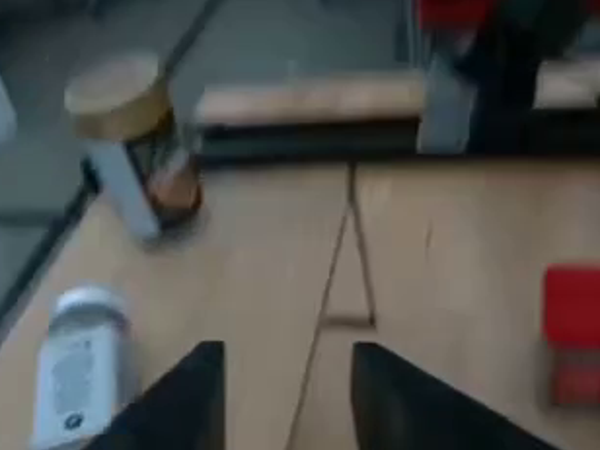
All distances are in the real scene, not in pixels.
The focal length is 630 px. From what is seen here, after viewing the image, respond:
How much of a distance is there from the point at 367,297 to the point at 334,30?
239.3 cm

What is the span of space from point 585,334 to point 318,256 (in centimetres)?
16.1

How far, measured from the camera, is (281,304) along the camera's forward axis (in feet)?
1.154

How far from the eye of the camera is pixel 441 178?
25.31 inches

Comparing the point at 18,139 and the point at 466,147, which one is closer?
the point at 466,147

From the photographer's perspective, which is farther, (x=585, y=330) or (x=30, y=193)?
(x=30, y=193)

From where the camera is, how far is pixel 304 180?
68.8cm

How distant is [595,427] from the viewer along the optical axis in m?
0.418

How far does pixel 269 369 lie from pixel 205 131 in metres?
0.496

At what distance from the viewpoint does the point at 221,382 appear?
90 mm

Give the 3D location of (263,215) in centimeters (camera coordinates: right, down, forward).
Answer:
(-2.4, -0.6, 41.4)

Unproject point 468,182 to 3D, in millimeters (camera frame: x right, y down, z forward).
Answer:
(160, -40, 629)

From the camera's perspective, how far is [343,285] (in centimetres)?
55.7

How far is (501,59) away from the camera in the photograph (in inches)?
22.43

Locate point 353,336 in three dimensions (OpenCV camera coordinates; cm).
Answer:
(4.2, 9.0, 51.3)

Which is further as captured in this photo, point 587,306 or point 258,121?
point 258,121

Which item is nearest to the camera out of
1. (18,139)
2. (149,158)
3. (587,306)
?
(149,158)

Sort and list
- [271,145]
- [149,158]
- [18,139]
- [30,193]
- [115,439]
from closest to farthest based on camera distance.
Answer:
[115,439]
[149,158]
[271,145]
[30,193]
[18,139]

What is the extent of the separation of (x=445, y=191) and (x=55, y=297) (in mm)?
382

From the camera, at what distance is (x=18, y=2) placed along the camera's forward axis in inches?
158.59

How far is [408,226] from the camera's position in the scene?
1.961 ft

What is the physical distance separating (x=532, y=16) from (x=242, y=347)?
1.214 ft

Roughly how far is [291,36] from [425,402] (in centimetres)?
285.2
